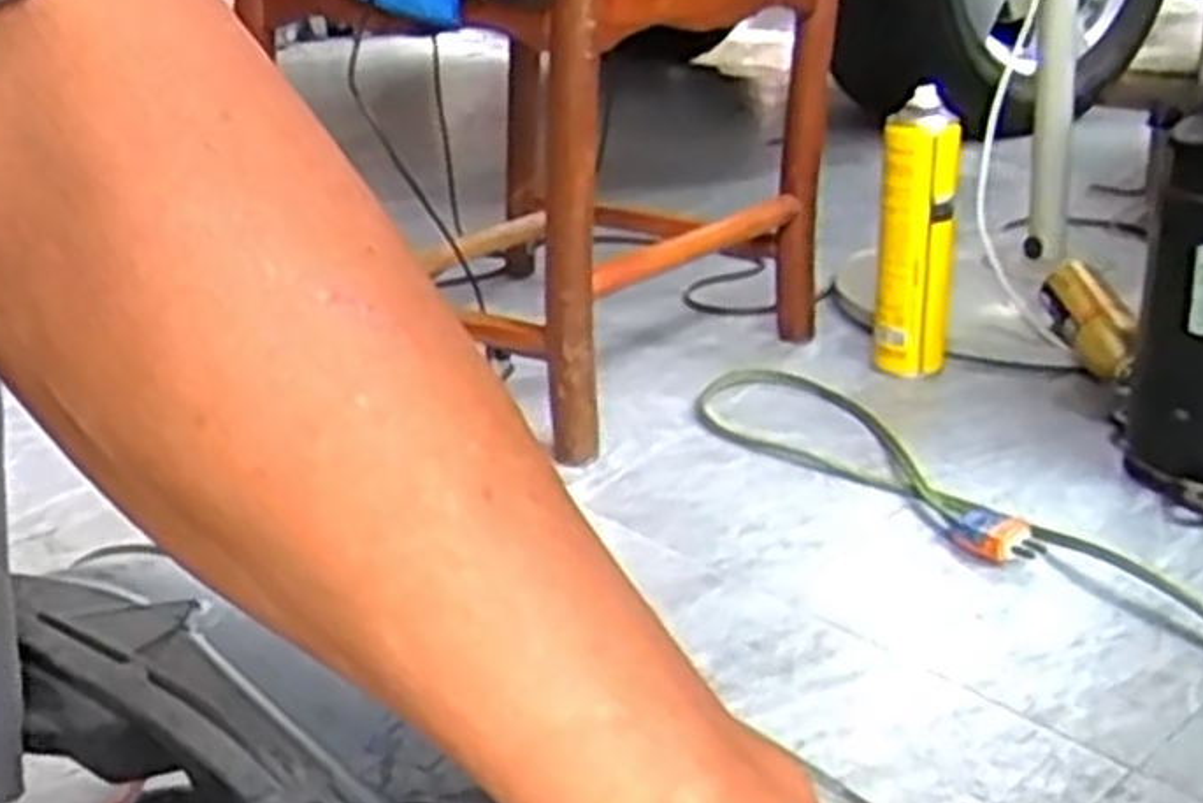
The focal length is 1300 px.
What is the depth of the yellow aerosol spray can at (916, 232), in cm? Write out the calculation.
Edge pixels: (925, 84), (909, 378)
Physical span ≈ 27.4 cm
Span in the image = √((925 − 909)² + (378 − 84)²) = 294 px
Distance = focal length × physical span ÷ span in the image = 1300 × 27.4 ÷ 294 = 121.2 cm
